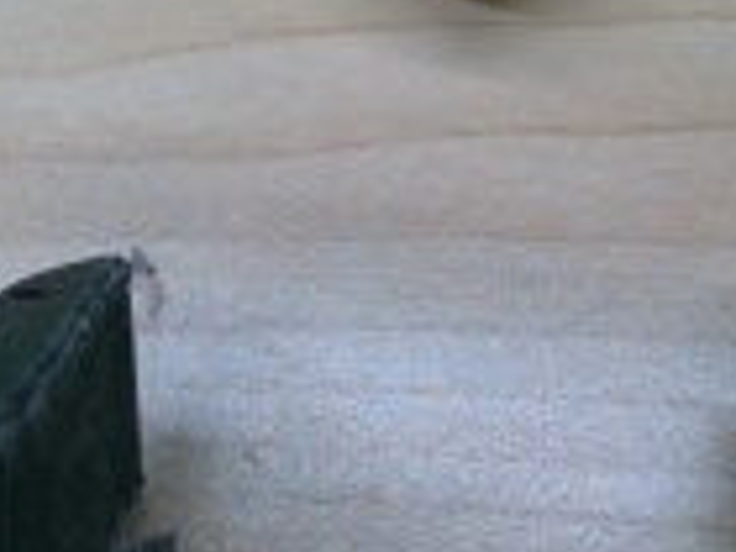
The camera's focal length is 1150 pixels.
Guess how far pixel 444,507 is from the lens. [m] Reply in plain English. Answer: It's 0.106 meters away.
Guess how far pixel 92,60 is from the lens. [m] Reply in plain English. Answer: It's 0.133 meters away.
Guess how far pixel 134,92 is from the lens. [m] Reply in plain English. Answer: It's 0.131 meters away.
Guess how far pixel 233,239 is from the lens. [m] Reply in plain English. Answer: It's 0.121 meters away.
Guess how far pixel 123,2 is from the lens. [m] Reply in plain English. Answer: It's 0.138 meters away.
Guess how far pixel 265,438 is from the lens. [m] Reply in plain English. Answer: It's 0.110 meters away.
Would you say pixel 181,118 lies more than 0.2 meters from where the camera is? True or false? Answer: false
